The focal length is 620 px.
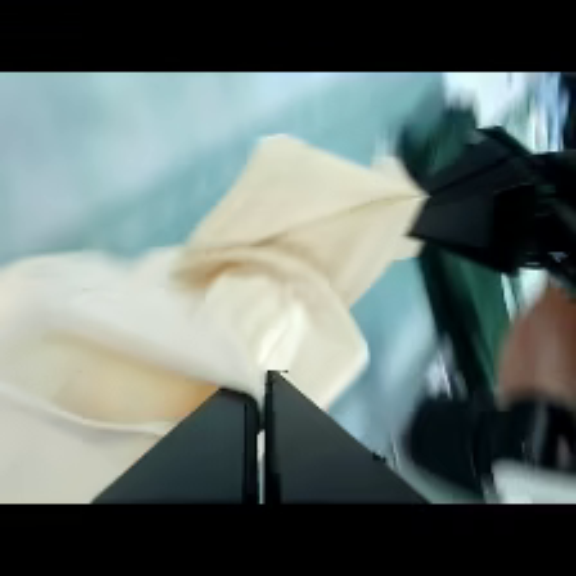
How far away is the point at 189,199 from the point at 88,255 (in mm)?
98

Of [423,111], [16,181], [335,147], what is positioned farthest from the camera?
[423,111]

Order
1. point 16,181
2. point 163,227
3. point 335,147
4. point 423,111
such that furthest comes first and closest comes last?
point 423,111 > point 335,147 > point 163,227 > point 16,181

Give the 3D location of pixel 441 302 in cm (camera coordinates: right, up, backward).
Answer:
(22.1, -0.5, -79.1)

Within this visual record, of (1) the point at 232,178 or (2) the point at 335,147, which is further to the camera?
(2) the point at 335,147

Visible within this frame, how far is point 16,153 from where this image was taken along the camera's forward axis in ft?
1.14

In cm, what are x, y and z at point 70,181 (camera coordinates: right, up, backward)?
(-12.0, 7.1, -37.6)

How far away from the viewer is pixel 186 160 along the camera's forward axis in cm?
44.8

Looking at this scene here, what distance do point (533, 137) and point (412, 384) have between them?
1.746ft

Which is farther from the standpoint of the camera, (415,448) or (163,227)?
(415,448)

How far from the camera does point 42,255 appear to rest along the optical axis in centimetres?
36.5

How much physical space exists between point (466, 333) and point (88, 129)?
580 millimetres

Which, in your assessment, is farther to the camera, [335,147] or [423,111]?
[423,111]

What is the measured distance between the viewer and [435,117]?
751mm

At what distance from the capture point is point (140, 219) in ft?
1.38

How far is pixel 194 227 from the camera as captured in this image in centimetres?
45.5

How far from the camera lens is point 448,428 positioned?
0.68m

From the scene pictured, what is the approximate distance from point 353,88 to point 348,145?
0.06 meters

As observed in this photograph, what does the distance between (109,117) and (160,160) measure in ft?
0.16

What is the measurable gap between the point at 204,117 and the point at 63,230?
0.474 feet

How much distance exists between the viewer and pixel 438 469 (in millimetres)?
661

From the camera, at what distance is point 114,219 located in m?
0.41

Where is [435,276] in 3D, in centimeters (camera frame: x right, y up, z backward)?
(21.1, 2.7, -77.9)
